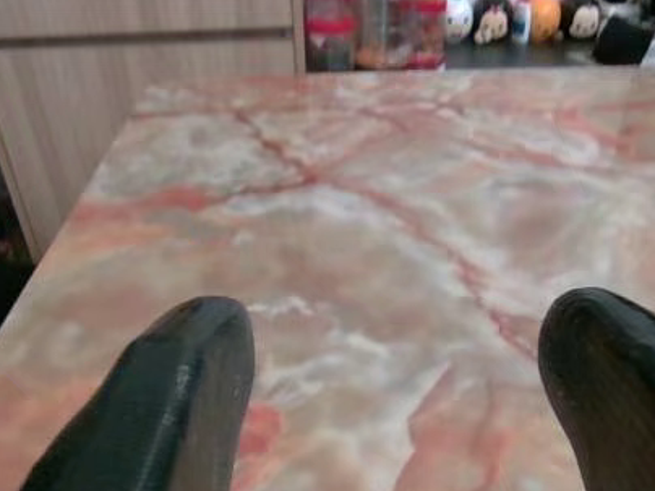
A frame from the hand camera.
Measured from the camera, the farther of pixel (x=561, y=93) and pixel (x=329, y=426) is pixel (x=561, y=93).
Relative to the camera, pixel (x=222, y=109) sits at a depth of 764 millimetres.
Measured from the camera, pixel (x=428, y=381) is 366 millimetres away.
The depth of pixel (x=268, y=68) is 1170 millimetres.
The distance between the lens and pixel (x=323, y=334) is 404 millimetres.
Pixel (x=286, y=462) lies at roughly 320 millimetres from the camera.
Taking depth into account, pixel (x=329, y=426) and pixel (x=561, y=93) are 610 millimetres apart.
